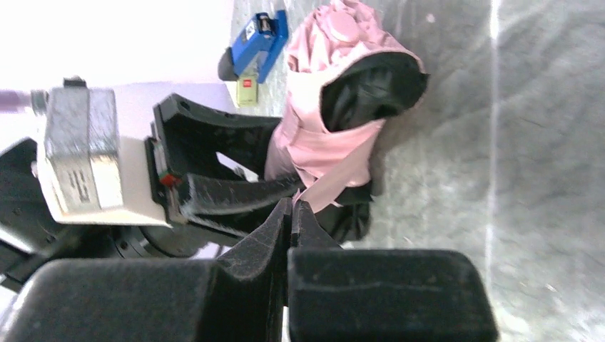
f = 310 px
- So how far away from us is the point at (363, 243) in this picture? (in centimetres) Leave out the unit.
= 24.3
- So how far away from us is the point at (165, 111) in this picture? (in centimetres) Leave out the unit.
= 19.2
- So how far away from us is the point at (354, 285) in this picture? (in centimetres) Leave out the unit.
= 3.2
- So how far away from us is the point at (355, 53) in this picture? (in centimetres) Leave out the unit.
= 12.9
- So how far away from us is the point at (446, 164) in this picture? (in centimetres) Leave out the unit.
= 15.2
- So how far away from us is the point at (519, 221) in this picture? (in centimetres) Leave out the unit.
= 12.1
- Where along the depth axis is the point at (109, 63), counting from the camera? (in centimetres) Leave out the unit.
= 66.5
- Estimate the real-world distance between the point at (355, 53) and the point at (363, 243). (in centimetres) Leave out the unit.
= 15.8
